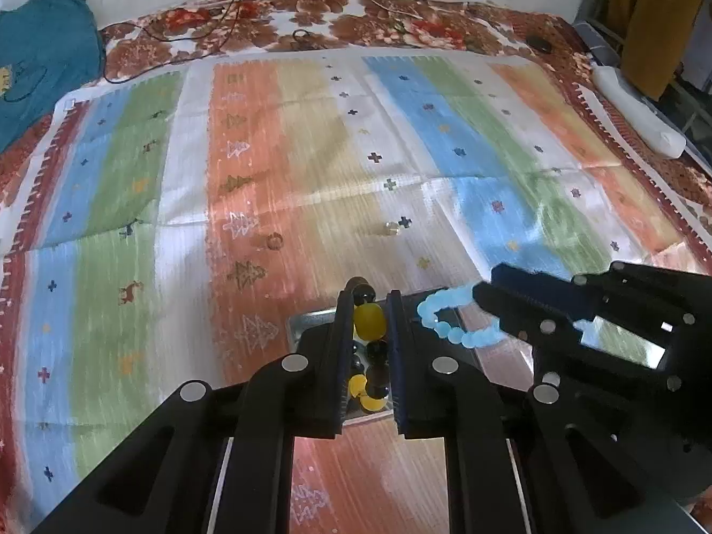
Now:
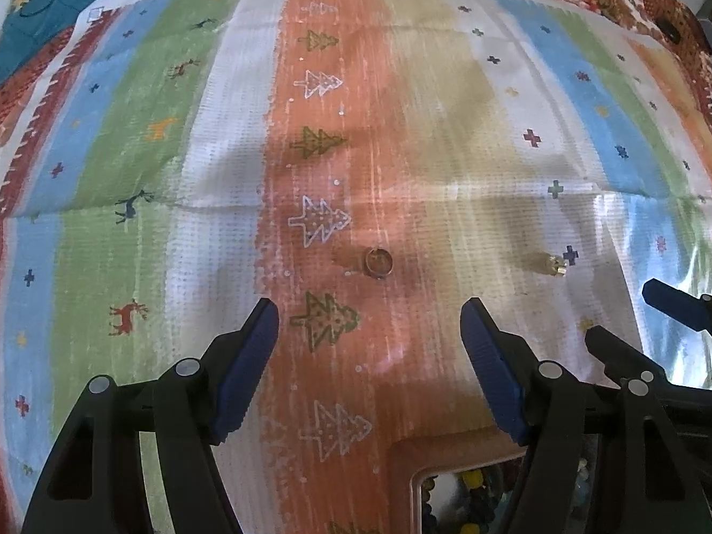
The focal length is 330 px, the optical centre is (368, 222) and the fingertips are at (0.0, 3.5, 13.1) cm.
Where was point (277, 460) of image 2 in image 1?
[223, 353]
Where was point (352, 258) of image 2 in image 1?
[260, 241]
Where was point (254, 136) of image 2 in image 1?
[199, 183]
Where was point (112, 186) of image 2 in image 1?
[113, 220]
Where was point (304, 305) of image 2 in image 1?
[234, 268]
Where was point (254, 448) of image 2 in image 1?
[209, 348]
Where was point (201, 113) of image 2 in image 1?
[166, 174]
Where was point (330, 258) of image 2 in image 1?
[248, 243]
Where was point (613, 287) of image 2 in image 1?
[446, 238]
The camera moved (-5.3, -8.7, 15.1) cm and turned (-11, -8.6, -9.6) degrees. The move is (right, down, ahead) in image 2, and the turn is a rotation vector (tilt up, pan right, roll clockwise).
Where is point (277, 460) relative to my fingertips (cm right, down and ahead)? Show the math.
Same point in image 1: (223, 353)
Lens distortion: too large to triangulate
Depth: about 14.5 cm
Right of the camera: about -5.2 cm
Down from the camera: about 13.5 cm
Offset = (right, down, depth) - fingertips = (-5.2, 13.5, 14.5) - (0.0, 3.5, 13.1) = (-5.2, 10.0, 1.4) cm
Is that point where the fingertips would close? no
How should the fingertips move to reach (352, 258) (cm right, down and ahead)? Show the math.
Same point in image 1: (260, 241)
Lens distortion: small
Without the rotation = (260, 241) rotated by (11, 8.6, 9.6) degrees = (315, 164)
Disparity in y = 164 - 258 = -94 px
Pixels from centre = 164 - 222 = -58 px
Depth = (focal length * move down - pixels from centre * move ahead) / disparity = (330 * (-8.7) - (-58) * 15.1) / (-94) = (-2871 - (-875.8)) / (-94) = -1995.2 / (-94) = 21.2 cm
Right of the camera = (x - centre x) * depth / focal length = (352 - 368) * 21.2 / 330 = -1.0 cm
Down from the camera = (y - centre y) * depth / focal length = (258 - 222) * 21.2 / 330 = 2.3 cm
Offset = (right, down, depth) - fingertips = (-1.0, 2.3, 21.2) - (0.0, 3.5, 13.1) = (-1.0, -1.2, 8.1) cm
Is that point where the fingertips would close? no
